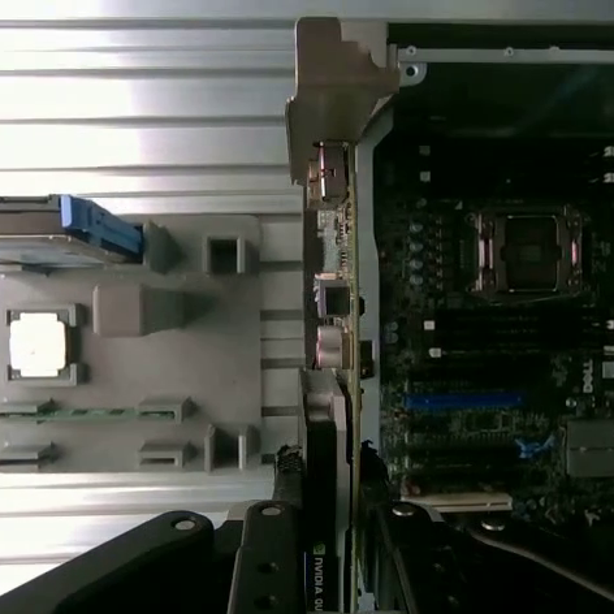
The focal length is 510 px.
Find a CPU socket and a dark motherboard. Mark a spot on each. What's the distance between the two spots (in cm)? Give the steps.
CPU socket: pixel (530, 254), depth: about 40.7 cm
Dark motherboard: pixel (541, 289), depth: about 40.7 cm
Difference across the image: about 3.0 cm
Depth difference = 40.7 - 40.7 = 0.0 cm
Distance = sqrt(difference across the image^2 + depth difference^2) = sqrt(3.0^2 + 0.0^2) = 3.0 cm
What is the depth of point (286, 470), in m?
0.139
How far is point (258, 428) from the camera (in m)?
0.422
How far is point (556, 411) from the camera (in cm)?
41.4
